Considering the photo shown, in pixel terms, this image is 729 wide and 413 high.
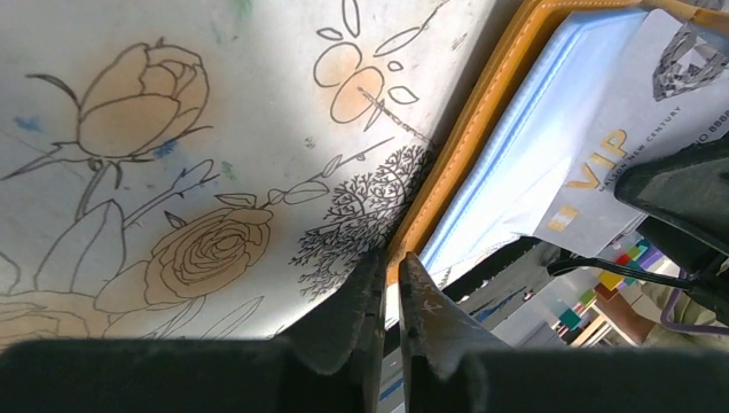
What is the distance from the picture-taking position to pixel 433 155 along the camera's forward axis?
0.130 meters

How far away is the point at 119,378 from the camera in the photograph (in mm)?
34

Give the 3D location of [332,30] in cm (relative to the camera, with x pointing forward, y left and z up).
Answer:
(7.9, 0.5, 2.8)

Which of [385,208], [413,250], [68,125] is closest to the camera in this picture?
[68,125]

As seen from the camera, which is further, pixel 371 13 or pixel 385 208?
pixel 385 208

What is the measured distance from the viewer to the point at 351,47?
0.084 meters

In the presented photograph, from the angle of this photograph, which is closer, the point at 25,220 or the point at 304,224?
the point at 25,220

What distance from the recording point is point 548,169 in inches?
6.44

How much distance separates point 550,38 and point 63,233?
4.13 inches

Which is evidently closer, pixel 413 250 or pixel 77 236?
pixel 77 236

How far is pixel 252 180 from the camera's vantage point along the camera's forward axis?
93 mm

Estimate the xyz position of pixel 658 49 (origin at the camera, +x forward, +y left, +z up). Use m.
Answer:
(0.143, -0.090, 0.048)

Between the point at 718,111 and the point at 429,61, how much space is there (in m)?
0.118

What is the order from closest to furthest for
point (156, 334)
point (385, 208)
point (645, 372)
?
1. point (645, 372)
2. point (156, 334)
3. point (385, 208)

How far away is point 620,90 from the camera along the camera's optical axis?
152mm

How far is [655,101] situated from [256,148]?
0.443 ft

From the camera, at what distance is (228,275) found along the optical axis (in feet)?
0.359

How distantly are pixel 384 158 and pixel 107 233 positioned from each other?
2.35 inches

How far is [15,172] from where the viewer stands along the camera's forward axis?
0.210ft

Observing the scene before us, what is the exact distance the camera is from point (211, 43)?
0.068 m

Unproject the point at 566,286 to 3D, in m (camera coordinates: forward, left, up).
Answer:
(0.529, -0.223, -0.087)

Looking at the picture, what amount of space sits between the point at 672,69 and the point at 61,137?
0.162 meters
